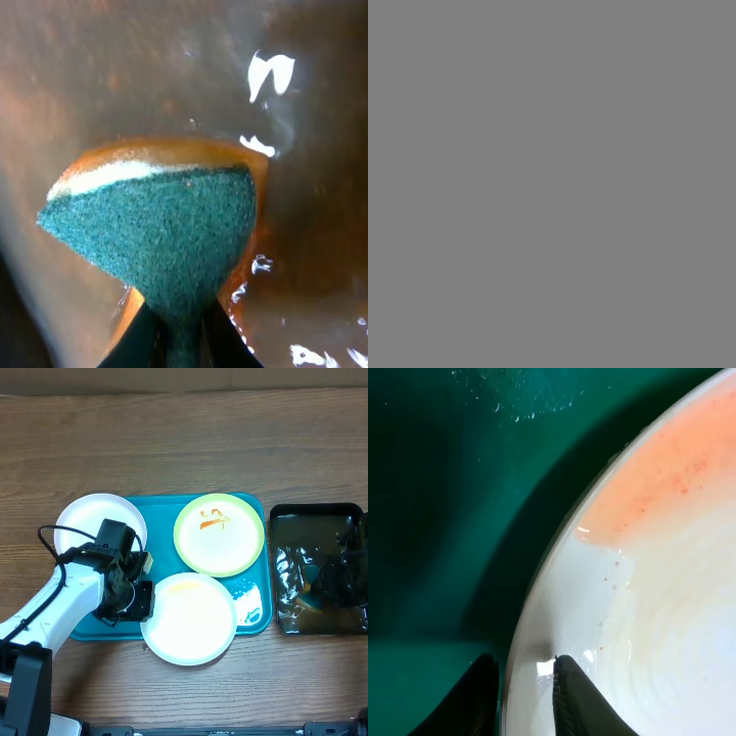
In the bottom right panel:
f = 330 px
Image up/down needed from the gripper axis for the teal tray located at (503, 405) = up
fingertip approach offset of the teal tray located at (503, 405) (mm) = 15
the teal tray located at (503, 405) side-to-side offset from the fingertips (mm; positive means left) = +4
